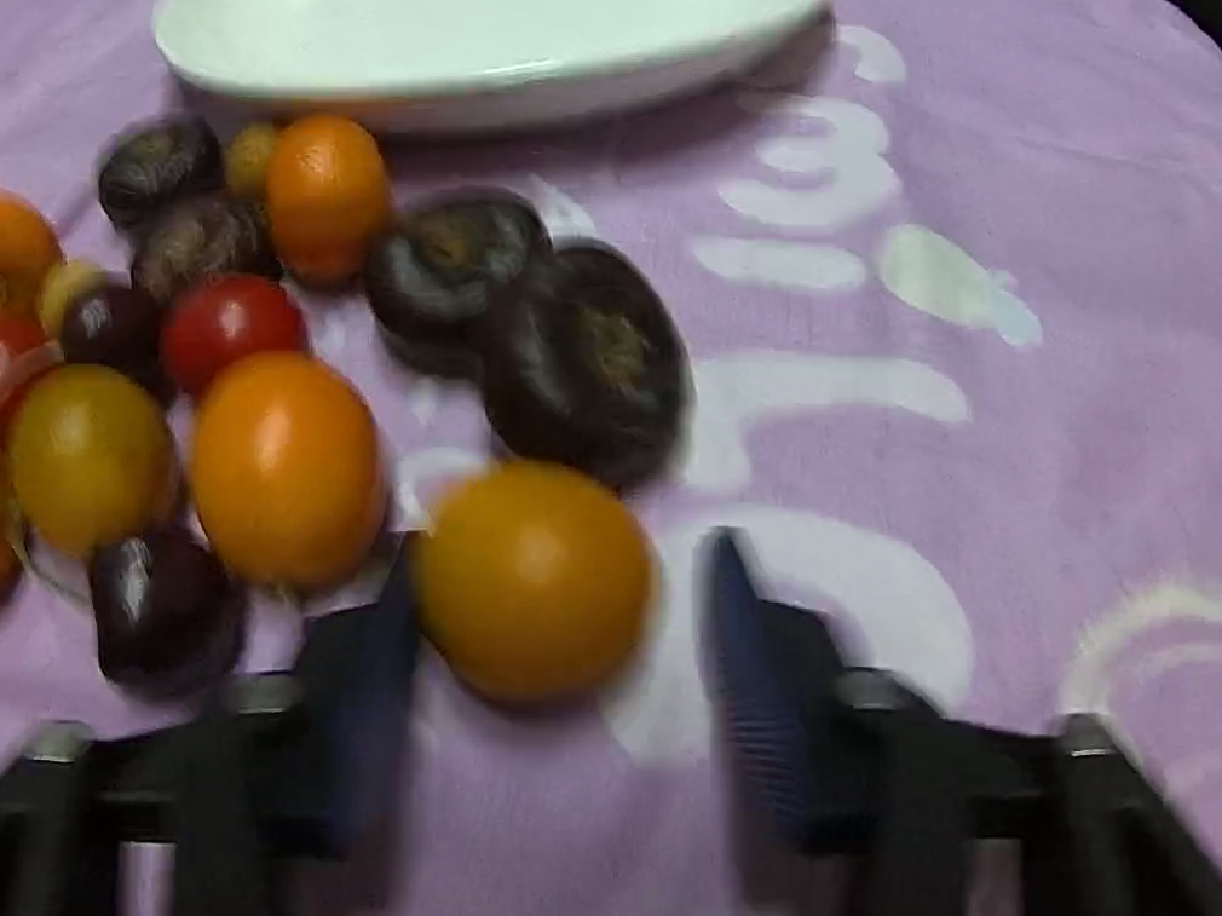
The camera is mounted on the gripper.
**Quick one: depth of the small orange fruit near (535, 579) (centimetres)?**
Approximately 9.5cm

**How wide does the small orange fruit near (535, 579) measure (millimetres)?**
Approximately 34mm

